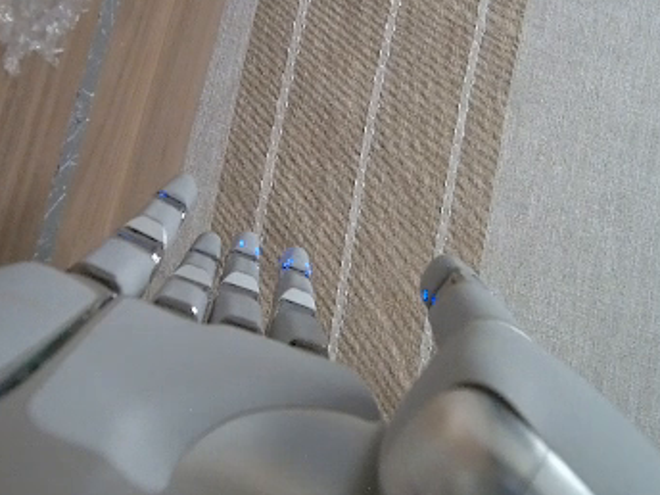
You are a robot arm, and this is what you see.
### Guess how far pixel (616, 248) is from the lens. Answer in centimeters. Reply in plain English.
56.0 cm from the camera.

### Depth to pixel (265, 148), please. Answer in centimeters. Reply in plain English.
It's roughly 48.8 cm from the lens.

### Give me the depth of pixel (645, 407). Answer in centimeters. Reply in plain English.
I'd estimate 56.5 cm.

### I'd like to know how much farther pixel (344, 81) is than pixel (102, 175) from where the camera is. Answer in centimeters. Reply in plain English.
Pixel (344, 81) sits 25.3 cm further back.

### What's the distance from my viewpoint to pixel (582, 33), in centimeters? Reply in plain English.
About 55.5 cm from the camera.

